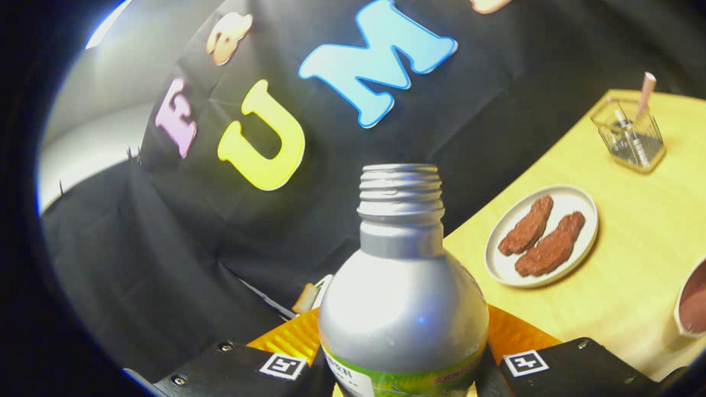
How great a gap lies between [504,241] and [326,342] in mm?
389

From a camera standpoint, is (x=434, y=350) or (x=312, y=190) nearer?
(x=434, y=350)

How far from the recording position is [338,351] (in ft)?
0.238

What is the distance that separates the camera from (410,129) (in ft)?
1.937

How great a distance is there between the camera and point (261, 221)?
80.8 centimetres

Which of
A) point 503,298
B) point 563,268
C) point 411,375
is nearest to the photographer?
point 411,375

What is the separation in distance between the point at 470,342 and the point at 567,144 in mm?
635

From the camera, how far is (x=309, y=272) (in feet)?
2.774

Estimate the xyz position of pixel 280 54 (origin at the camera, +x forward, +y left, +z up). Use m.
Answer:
(0.599, 0.239, 0.474)

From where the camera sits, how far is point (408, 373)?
0.061 m

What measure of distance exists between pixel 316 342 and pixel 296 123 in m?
0.655

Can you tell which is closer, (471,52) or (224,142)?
(471,52)

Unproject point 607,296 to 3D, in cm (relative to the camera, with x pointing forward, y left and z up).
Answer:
(15.0, -27.9, -13.4)

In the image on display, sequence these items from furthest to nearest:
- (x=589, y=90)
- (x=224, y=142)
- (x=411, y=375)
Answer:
1. (x=224, y=142)
2. (x=589, y=90)
3. (x=411, y=375)

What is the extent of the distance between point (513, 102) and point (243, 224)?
94.0cm

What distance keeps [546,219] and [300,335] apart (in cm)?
41.1

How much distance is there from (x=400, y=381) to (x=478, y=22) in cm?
75.8

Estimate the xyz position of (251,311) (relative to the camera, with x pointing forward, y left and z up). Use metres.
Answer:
(0.884, 0.448, -0.521)

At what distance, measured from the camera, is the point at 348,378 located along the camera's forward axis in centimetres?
7.1

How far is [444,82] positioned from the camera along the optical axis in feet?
1.720

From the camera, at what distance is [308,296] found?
21.92 inches

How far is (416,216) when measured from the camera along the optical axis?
0.076 metres

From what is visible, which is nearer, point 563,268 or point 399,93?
point 563,268
